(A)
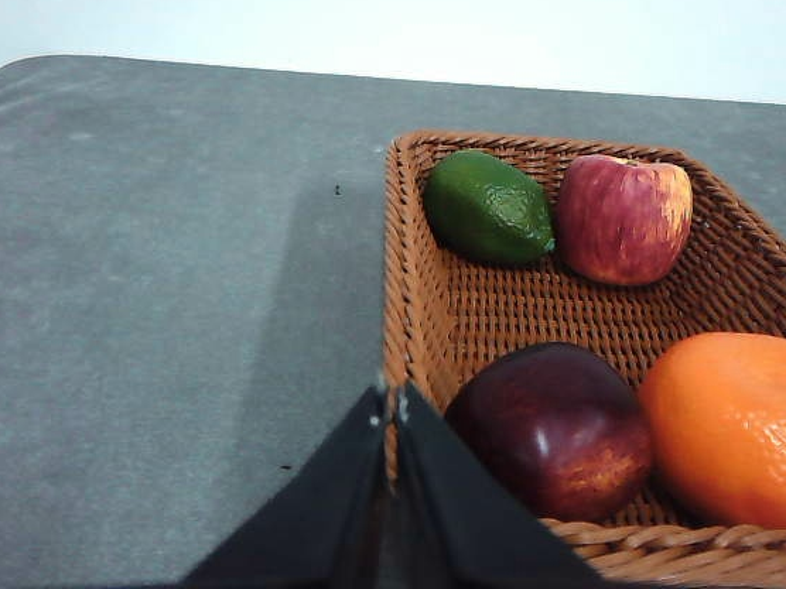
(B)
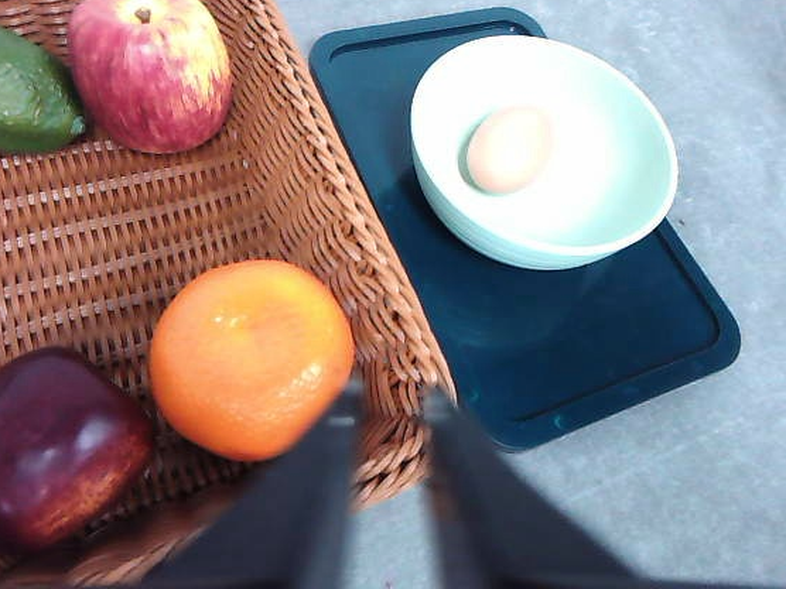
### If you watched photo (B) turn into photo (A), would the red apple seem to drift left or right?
right

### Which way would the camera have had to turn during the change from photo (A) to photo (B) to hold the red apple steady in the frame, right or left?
left

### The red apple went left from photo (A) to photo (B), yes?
yes

